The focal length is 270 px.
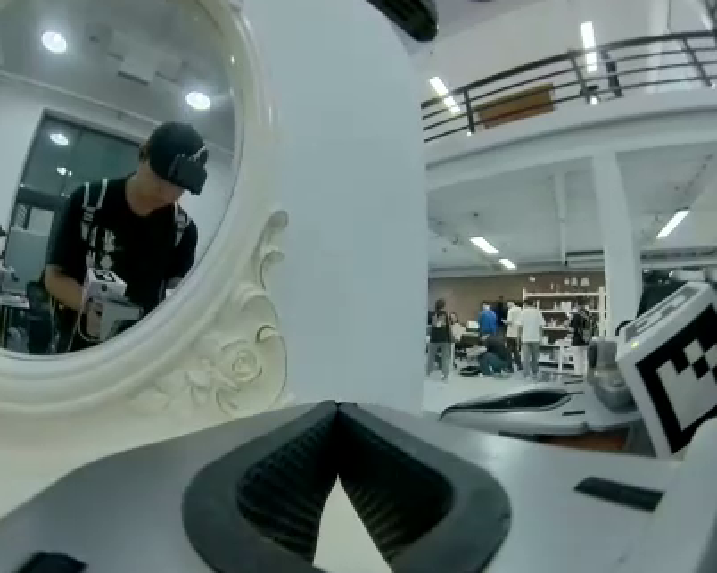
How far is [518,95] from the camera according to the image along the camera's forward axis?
233.3 centimetres

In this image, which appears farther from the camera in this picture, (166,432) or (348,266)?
(348,266)

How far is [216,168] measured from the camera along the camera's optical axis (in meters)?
0.32

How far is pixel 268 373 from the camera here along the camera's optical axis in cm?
35.6

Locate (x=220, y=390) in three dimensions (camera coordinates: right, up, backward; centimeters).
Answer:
(-17.1, -13.2, -30.0)

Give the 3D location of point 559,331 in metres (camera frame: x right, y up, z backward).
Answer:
(4.145, -0.930, -4.951)

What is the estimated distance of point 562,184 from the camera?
8.329 ft

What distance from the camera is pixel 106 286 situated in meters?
0.22

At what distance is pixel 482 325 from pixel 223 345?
5363 millimetres

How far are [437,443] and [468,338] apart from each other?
18.249ft

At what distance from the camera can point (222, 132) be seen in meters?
0.33

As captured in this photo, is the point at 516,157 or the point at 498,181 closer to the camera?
the point at 516,157

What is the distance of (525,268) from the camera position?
5.25 meters

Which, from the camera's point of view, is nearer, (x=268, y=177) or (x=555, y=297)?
(x=268, y=177)

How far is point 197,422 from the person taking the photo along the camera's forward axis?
28.1 cm

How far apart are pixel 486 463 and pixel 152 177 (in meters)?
0.39

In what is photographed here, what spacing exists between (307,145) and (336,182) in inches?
3.63
